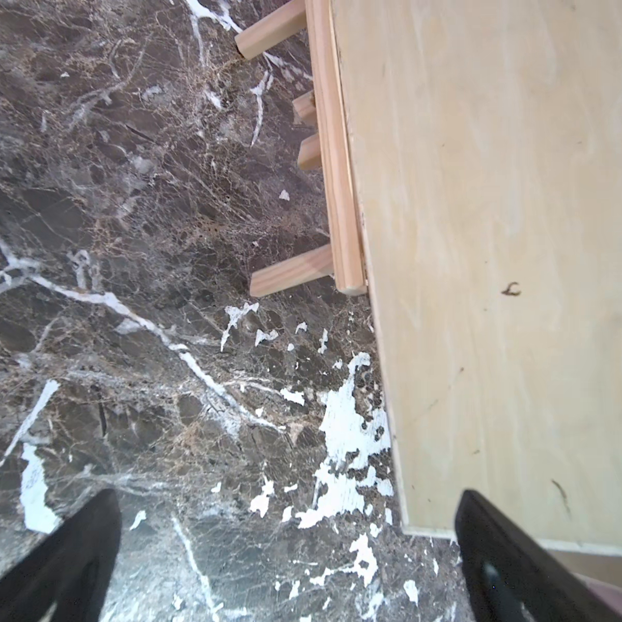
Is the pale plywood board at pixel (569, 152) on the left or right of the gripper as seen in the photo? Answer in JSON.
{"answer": "right"}
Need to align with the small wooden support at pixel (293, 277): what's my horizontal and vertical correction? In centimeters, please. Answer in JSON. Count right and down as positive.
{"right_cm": 0.4, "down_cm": -0.1}
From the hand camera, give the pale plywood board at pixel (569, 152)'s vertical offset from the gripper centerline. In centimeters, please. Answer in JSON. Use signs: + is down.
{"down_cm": -7.8}
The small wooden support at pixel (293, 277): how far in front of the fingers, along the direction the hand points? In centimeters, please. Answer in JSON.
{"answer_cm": 15.5}
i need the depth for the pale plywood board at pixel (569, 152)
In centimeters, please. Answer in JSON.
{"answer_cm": 14.2}
